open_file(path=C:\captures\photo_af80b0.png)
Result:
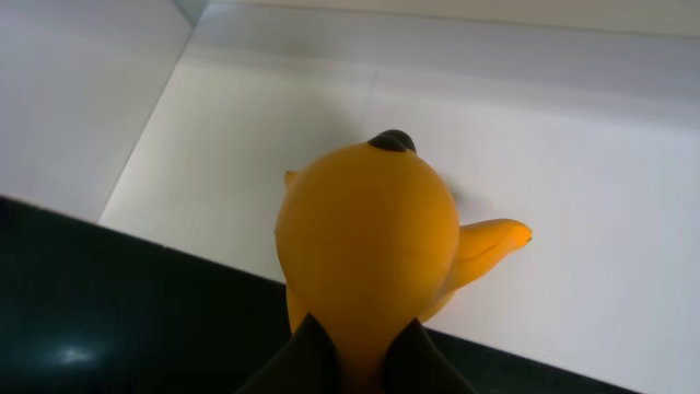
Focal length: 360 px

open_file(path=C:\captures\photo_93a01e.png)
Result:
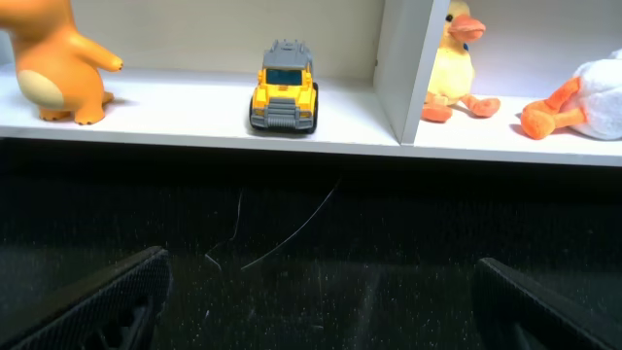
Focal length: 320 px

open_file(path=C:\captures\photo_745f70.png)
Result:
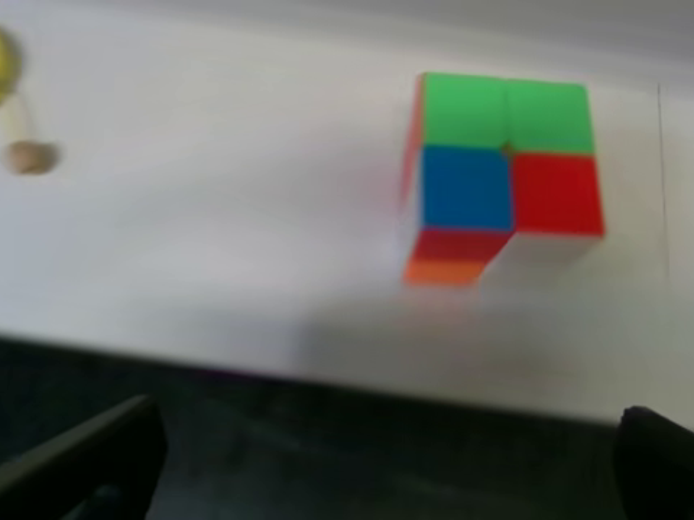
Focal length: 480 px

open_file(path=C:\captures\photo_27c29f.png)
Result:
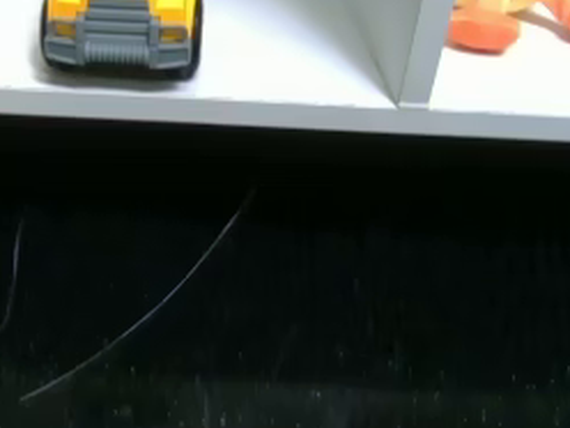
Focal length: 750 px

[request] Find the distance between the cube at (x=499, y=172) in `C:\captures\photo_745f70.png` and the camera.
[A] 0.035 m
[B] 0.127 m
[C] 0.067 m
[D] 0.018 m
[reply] B
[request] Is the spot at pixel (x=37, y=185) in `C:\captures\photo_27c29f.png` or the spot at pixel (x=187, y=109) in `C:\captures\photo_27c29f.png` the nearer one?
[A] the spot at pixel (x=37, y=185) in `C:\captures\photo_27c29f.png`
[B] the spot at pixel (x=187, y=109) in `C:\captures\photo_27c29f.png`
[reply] B
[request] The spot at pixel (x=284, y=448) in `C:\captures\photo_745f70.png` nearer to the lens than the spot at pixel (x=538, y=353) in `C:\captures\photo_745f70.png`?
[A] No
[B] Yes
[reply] A
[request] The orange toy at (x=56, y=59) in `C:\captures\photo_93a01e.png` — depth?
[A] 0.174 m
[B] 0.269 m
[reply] B
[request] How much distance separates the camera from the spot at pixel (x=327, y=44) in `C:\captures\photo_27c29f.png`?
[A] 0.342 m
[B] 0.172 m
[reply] A
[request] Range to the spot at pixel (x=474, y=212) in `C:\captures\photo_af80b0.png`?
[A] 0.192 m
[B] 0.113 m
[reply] A
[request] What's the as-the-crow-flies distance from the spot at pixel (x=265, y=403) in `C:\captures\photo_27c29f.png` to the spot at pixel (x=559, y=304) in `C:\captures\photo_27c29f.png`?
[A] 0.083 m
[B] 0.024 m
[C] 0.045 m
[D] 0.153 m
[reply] D
